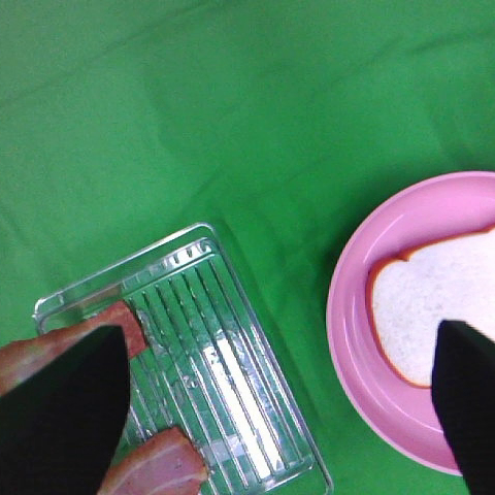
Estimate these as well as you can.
Input: How far are the fingers' ends from the bacon near (19, 360), in centimetres? Number only.
Output: 25.1
Input: Where does the bread near (486, 278) sit laterally compared with the fingertips, in centimetres?
Output: right by 14.8
Input: What is the forward (approach-axis) distance from the jaw tips to the bread near (486, 278), in centimetres? Number only.
Output: 21.9
